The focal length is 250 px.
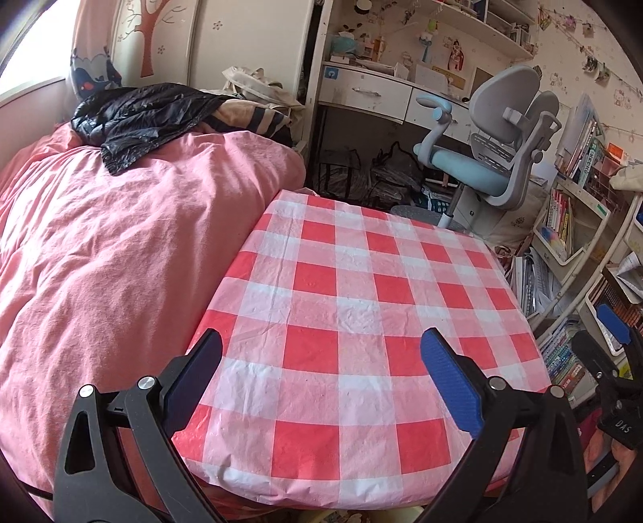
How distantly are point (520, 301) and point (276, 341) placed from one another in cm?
102.7

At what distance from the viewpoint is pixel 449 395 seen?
78mm

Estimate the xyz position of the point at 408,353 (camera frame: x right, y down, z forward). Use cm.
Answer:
(10.4, 10.7, 26.3)

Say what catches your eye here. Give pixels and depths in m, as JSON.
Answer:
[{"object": "pink quilt", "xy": [120, 241], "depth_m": 0.233}, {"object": "red-and-white checked plastic cloth", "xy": [361, 282], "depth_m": 0.345}]

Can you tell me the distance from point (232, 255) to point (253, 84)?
0.79 metres

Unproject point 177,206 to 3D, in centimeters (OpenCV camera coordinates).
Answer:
(-20.5, -7.9, 30.8)

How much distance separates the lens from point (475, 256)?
45.7 centimetres

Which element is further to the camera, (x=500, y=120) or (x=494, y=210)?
(x=494, y=210)

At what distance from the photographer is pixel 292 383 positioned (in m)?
0.21

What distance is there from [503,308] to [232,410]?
436 mm

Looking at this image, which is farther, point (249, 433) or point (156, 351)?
point (156, 351)

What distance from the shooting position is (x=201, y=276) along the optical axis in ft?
0.92

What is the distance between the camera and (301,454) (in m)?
0.16

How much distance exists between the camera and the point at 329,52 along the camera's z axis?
87.7 centimetres

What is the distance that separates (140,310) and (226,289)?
0.11 metres

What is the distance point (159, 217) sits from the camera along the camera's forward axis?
0.927 ft

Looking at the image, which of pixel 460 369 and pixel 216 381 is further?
pixel 216 381

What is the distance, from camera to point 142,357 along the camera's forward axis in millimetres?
177
